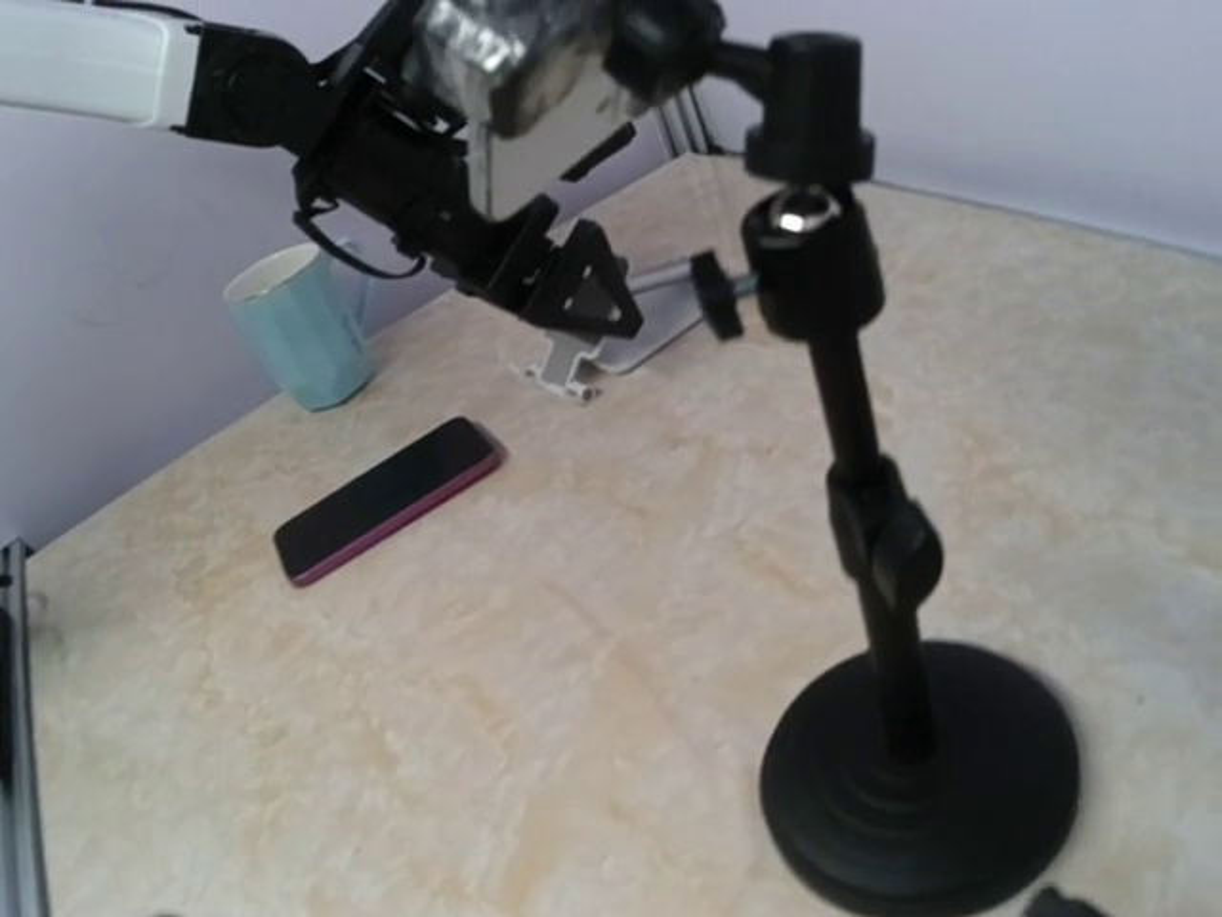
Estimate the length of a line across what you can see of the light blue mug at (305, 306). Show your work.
Actual size ≈ 12.6 cm
Endpoints: (270, 256), (362, 388)
Size in pixels = √((362 - 270)² + (388 - 256)²) = 161 px
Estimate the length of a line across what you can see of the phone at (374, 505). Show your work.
Actual size ≈ 14.7 cm
Endpoints: (283, 562), (488, 436)
Size in pixels = √((488 - 283)² + (562 - 436)²) = 241 px
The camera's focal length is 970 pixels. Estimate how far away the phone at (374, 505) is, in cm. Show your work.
Depth = focal length × actual size / size in pixels = 970 × 14.7 / 241 = 59.2 cm
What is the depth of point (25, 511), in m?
0.758
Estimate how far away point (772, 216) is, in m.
0.199
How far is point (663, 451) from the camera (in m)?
0.542
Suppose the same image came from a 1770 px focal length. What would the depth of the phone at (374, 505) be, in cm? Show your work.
Depth = focal length × actual size / size in pixels = 1770 × 14.7 / 241 = 108.0 cm
